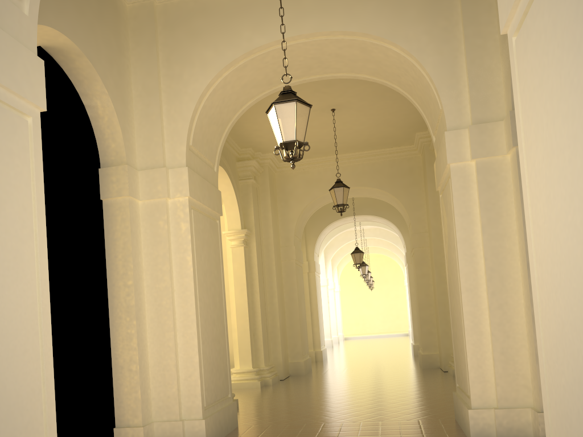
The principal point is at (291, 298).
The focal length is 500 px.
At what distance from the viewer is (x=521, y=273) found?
20.1ft

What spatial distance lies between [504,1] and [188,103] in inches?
192

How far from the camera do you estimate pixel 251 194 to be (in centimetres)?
1394

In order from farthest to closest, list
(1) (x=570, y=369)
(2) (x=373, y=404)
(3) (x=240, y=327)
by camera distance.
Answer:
(3) (x=240, y=327), (2) (x=373, y=404), (1) (x=570, y=369)

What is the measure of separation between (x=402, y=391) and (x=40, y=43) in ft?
29.0

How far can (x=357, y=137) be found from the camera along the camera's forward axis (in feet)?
45.2

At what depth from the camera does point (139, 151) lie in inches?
282

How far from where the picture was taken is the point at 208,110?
7.54 m

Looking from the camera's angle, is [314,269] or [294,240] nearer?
[294,240]

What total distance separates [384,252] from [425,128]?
22.7 m

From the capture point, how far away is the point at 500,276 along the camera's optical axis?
6201mm

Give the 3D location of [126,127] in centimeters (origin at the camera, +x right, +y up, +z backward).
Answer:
(-230, 238, -695)

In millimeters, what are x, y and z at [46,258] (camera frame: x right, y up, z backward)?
(-1965, 321, -4006)

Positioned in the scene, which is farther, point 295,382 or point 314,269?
point 314,269

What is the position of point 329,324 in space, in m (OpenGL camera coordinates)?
(2.22, -1.54, -28.80)

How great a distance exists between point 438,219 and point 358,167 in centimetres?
307

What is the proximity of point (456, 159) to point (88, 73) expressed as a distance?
482 cm

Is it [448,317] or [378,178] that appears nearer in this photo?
[448,317]

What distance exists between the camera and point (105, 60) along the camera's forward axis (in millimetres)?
6539

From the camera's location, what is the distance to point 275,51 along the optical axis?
7.20 metres

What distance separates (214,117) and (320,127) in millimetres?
5591

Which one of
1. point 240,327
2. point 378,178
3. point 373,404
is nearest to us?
point 373,404

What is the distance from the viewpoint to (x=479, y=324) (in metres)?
6.33
